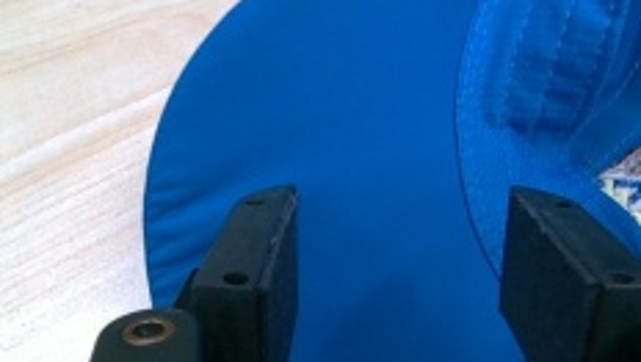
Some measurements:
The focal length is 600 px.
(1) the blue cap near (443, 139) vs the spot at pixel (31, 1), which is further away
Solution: spot at pixel (31, 1)
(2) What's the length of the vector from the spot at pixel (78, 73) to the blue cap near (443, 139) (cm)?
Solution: 10.7
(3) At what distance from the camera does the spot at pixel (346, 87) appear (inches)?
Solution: 4.9
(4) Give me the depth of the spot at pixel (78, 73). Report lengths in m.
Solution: 0.176
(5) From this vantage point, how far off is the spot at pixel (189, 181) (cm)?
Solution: 11.6
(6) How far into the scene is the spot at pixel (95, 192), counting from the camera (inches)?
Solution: 6.1
